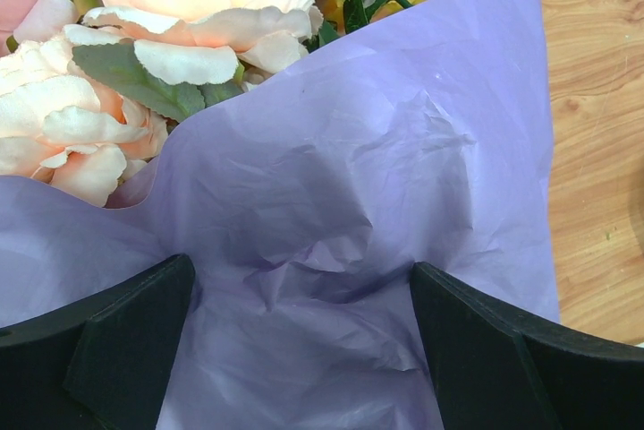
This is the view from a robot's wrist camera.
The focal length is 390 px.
How far must the jaws travel forward to reach the level of the peach bloom at (44,125)?
1.4 cm in the pointing direction.
how far sideways is the peach bloom at (44,125) from the tool tip
Approximately 7.8 cm left.
What's the approach-axis offset to the bouquet at (300,143) from the fingertips?
It's 1.1 cm.
